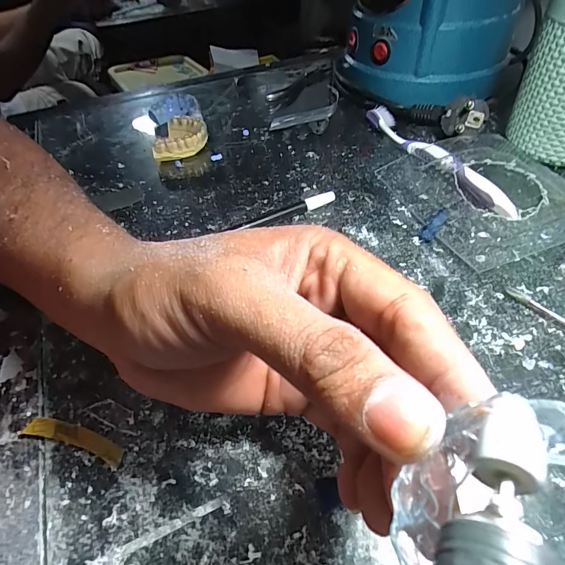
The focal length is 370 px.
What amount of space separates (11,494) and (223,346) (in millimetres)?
137

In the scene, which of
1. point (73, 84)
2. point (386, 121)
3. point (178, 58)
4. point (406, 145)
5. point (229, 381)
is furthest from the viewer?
point (73, 84)

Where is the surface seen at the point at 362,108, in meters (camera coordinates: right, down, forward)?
(0.083, -0.180, 0.387)

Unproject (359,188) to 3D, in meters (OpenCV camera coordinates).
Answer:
(0.063, -0.076, 0.304)

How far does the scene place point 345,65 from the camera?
1.411 feet

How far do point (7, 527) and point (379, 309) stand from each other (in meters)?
0.175

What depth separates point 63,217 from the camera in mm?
166

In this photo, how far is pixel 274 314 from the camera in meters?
0.095

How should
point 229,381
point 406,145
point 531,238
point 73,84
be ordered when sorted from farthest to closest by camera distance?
point 73,84
point 406,145
point 531,238
point 229,381

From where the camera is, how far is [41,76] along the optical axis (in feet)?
3.172

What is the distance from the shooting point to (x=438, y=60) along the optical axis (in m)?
0.353

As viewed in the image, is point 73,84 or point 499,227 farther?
point 73,84

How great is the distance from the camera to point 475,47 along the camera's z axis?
0.346m

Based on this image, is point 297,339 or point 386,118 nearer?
point 297,339

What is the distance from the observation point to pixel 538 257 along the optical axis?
237 millimetres

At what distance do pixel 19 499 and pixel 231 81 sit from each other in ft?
1.471

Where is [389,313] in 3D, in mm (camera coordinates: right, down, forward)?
(31, 9, 109)

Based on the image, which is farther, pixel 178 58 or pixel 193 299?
pixel 178 58

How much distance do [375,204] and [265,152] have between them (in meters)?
0.126

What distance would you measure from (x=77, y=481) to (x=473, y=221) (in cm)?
27.3

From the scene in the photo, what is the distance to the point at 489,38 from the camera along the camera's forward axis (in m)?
0.345

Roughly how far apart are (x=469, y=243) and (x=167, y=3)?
0.929 m

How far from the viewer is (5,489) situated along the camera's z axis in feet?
0.537
